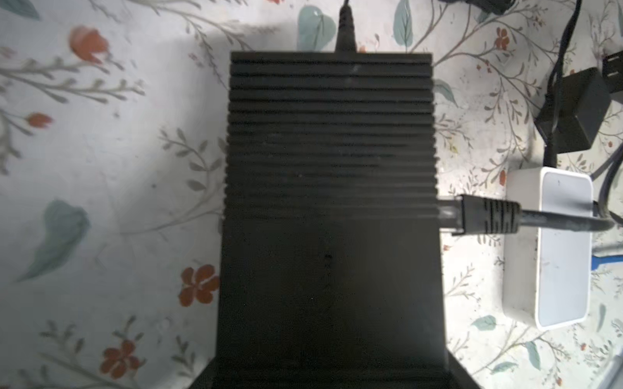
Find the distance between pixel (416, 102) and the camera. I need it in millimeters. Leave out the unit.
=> 81
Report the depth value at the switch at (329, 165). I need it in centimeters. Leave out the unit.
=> 7.9
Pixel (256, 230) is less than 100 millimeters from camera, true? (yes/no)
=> yes
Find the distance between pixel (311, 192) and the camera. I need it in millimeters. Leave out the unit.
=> 77
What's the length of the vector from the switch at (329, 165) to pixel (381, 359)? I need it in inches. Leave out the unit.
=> 2.1
